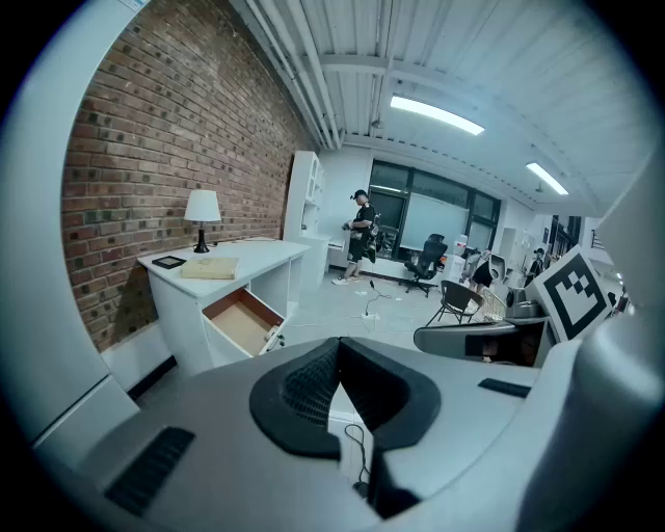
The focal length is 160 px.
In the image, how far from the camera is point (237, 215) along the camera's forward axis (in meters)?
1.231

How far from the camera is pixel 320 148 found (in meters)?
2.909

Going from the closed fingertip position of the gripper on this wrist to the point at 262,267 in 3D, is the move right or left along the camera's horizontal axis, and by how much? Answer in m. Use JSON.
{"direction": "left", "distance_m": 0.376}

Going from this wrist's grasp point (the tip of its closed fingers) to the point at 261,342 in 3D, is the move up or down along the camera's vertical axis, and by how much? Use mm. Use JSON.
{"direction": "down", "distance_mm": 333}

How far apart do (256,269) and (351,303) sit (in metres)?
1.566

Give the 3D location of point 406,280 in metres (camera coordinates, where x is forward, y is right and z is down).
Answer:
(3.302, 1.605, 0.375)

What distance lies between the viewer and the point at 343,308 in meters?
1.927

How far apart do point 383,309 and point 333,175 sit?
277.1 centimetres

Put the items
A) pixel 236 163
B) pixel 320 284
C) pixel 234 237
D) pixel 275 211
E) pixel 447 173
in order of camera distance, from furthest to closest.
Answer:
pixel 447 173, pixel 320 284, pixel 275 211, pixel 234 237, pixel 236 163

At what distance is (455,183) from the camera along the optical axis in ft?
10.045

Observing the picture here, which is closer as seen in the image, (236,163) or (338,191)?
(236,163)

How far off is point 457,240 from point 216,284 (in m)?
3.849

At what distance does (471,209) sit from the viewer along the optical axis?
3.062 metres

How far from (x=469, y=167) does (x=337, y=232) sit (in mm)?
3396

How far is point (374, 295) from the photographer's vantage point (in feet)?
7.937

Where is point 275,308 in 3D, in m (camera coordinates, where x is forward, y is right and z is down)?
(1.377, -0.545, 0.417)

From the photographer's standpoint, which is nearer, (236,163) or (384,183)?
(236,163)

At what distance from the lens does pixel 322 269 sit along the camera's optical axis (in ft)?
7.841

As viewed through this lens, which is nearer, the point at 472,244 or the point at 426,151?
the point at 426,151

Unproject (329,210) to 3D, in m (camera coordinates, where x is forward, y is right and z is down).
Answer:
(3.197, -0.099, -1.112)

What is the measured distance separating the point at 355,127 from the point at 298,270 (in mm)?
2953

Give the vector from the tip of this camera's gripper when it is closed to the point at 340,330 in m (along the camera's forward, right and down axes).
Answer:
(1.374, 0.048, 0.620)

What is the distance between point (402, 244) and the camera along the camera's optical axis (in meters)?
3.479

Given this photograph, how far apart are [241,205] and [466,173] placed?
4266mm

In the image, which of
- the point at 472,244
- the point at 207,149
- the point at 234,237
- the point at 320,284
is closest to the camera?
the point at 207,149

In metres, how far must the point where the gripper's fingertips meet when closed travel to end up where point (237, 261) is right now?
0.682

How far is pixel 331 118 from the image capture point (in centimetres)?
178.9
